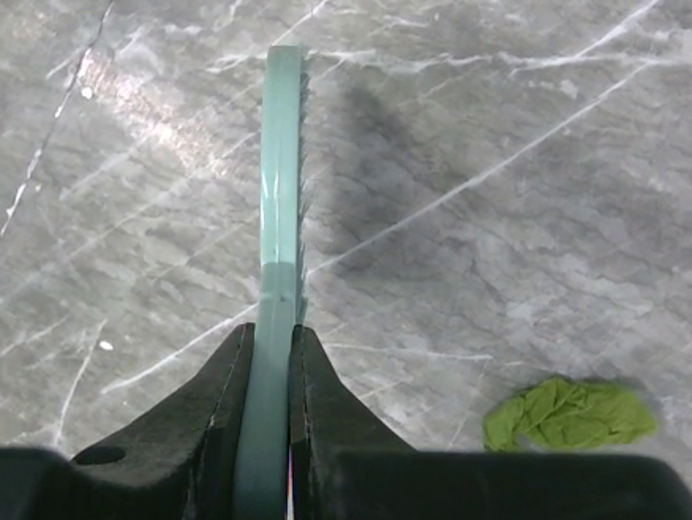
Input: What's the distance to the surface at (398, 190) from the camera position?
Output: 303 millimetres
Input: camera distance: the brush near (283, 188) less than the surface at (620, 365)? Write 1 for yes and 0 for no.
Output: 1
Input: Where along the depth axis is the surface at (427, 11), counting from the camera?
Output: 277 millimetres
Input: Give an estimate of the distance between the brush near (283, 188) and the surface at (675, 84).
Output: 203 millimetres
Input: If you measured from the camera, how much farther would the surface at (675, 84) be than the surface at (158, 416)?
Output: 188 millimetres
Input: What's the camera depth reading for the surface at (180, 343)?
Output: 345 millimetres
